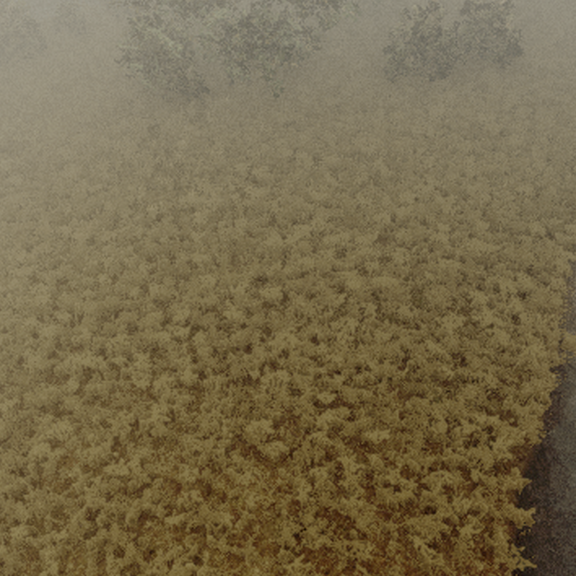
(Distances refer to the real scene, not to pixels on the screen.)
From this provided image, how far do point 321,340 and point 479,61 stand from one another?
2253cm

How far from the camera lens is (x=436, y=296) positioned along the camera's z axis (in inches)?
603

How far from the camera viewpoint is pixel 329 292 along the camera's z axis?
49.5 ft

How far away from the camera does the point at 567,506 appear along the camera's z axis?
1149 cm

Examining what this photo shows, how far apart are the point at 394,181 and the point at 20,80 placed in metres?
20.8

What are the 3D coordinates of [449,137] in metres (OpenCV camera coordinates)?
(6.83, -6.43, 22.51)

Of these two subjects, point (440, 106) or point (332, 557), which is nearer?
point (332, 557)

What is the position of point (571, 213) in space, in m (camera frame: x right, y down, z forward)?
(9.90, -2.61, 18.84)

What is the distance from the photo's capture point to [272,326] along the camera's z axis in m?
14.5

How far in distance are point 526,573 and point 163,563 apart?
7.04 metres

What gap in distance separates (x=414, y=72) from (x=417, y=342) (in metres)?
18.9

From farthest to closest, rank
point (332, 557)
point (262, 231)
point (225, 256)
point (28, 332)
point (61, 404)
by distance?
point (262, 231), point (225, 256), point (28, 332), point (61, 404), point (332, 557)

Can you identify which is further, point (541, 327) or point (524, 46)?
point (524, 46)

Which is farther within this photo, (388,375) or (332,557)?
(388,375)

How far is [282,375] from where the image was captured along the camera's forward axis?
13.4 meters

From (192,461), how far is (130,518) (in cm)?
172

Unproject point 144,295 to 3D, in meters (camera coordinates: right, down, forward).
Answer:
(-4.49, 0.22, 15.90)

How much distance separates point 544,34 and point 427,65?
8640 mm

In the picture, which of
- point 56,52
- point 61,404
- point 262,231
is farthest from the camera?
point 56,52

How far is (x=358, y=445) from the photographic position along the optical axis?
12317 millimetres

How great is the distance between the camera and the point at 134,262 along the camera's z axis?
1654 cm

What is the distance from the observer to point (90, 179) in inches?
806
